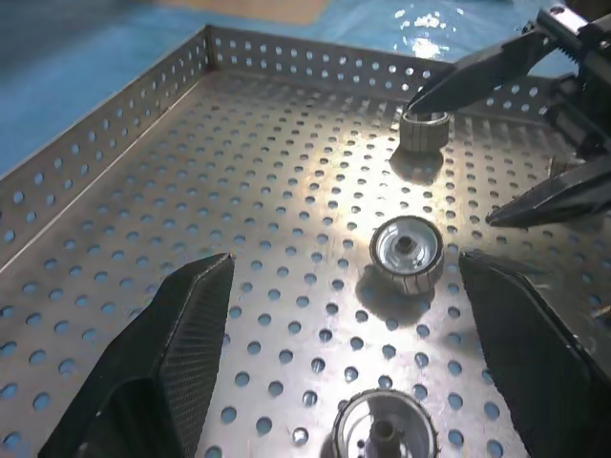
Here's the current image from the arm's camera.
the point at 570,207 camera distance (inches): 6.3
sensor-to-point at 51,353 distance (inches): 6.6
the point at 537,308 to the point at 405,371 dist (inches): 4.3
depth offset the point at 405,371 relative to the point at 537,308 (inches): 3.9
Euclidean the point at 404,124–the point at 187,150 (inches): 6.3
